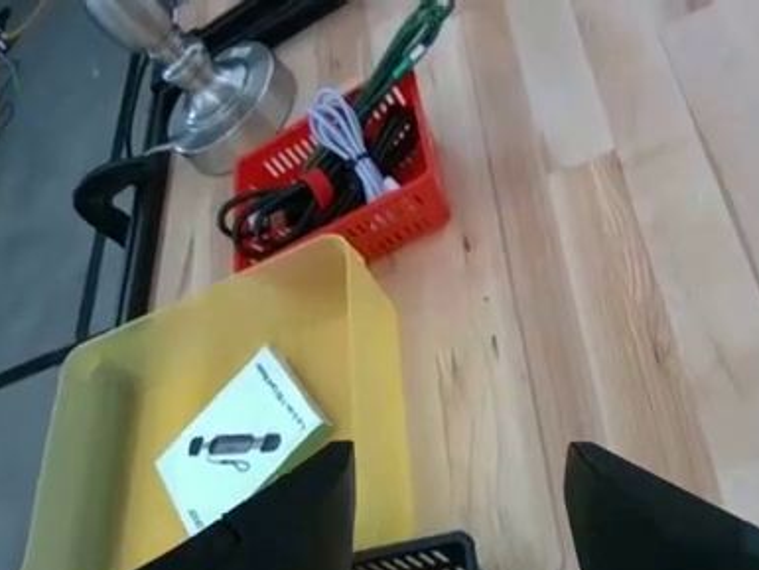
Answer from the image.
Q: Robot, how far forward along the gripper's pointing direction is the yellow bin @ (308, 306) from your fingertips?
(A) 72 cm
(B) 7 cm
(C) 16 cm
(D) 34 cm
A: (D)
Q: how far to strafe and how far to raise or lower to aim at the red basket @ (409, 213)
Roughly is fine.
A: 1 cm to the left / 1 cm up
Q: In this picture, how far from the camera is the red basket @ (409, 213)?
(A) 5 cm
(B) 20 cm
(C) 40 cm
(D) 10 cm
A: (C)
Q: gripper has to go left to reach the yellow bin @ (308, 306)?
(A) Yes
(B) No
A: (A)
